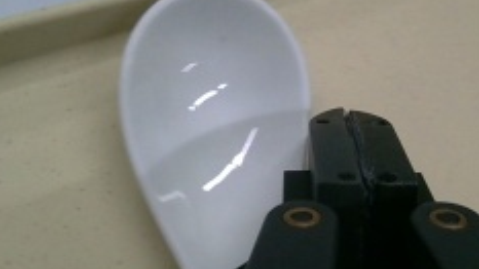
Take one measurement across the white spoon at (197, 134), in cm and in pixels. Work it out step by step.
Physical size ≈ 4.4 cm
Edges: (132, 159), (309, 93)
Apparent size = sqrt((309 - 132)^2 + (159 - 93)^2) = 189 px
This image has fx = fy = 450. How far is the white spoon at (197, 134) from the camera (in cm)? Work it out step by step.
Distance from the camera = focal length * physical size / apparent size = 450 * 4.4 / 189 = 10.5 cm
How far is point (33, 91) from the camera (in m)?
0.102
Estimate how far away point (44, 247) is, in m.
0.092
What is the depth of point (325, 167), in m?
0.081
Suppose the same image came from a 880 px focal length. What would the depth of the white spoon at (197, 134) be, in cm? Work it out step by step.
Distance from the camera = focal length * physical size / apparent size = 880 * 4.4 / 189 = 20.5 cm
